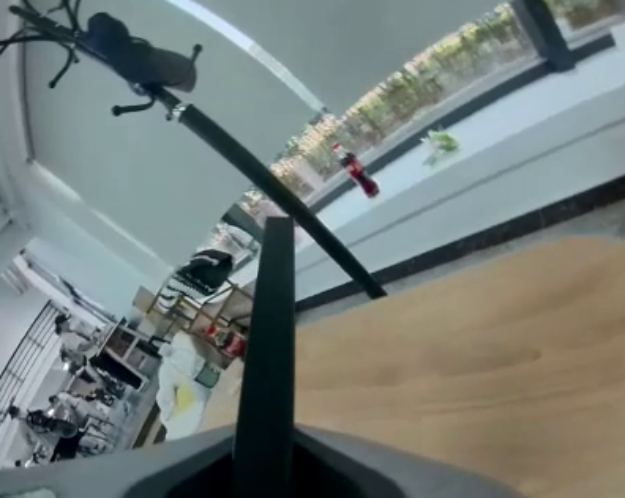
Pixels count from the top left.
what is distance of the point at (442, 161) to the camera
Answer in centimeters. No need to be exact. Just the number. 77
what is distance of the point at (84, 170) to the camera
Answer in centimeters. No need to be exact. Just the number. 124
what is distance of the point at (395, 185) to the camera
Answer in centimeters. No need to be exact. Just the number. 88
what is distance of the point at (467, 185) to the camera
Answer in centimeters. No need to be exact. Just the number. 75
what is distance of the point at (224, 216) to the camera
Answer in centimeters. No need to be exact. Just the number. 136
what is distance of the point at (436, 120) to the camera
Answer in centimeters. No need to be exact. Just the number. 90
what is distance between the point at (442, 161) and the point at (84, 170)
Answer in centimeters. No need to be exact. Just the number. 207
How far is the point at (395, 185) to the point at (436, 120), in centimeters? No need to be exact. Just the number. 34
